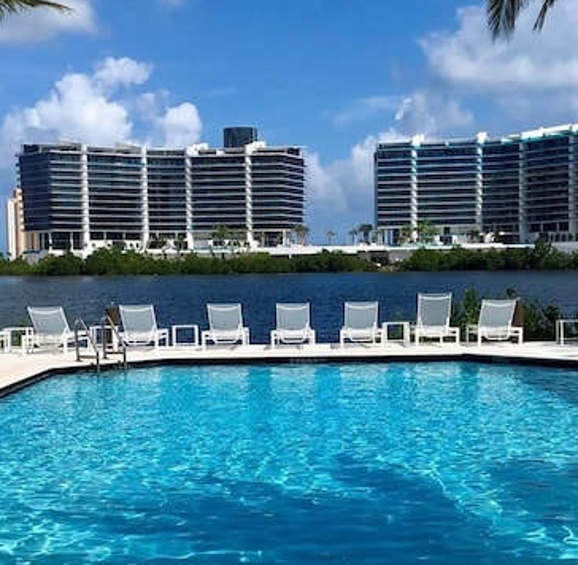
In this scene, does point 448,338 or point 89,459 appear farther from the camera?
point 448,338

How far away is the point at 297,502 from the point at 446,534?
1.37m

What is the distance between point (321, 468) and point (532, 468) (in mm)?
1876

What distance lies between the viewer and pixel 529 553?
5.92 metres

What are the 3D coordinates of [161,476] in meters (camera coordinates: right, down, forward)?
(-1.12, 1.71, 8.19)

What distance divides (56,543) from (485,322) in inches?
483

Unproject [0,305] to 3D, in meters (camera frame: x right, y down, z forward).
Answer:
(-18.77, 1.55, 61.73)

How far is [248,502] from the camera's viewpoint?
24.0ft

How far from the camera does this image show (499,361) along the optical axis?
15396 millimetres

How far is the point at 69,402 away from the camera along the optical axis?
1231 centimetres

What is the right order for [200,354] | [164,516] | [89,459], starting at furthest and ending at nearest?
[200,354] > [89,459] > [164,516]

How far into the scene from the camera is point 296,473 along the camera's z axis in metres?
8.20

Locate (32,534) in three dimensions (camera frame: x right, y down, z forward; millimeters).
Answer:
(-1812, 1779, 6571)

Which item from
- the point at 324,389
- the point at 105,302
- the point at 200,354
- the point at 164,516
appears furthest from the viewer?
the point at 105,302

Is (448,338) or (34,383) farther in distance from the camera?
(448,338)

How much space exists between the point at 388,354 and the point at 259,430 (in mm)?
6103

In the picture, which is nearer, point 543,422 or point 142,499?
point 142,499

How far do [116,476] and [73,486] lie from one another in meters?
0.46

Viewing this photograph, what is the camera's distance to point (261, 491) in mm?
7633

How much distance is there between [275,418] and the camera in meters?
11.0

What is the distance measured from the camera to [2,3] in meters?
17.9

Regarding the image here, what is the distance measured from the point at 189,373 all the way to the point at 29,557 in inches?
355

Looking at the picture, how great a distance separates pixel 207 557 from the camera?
19.7ft
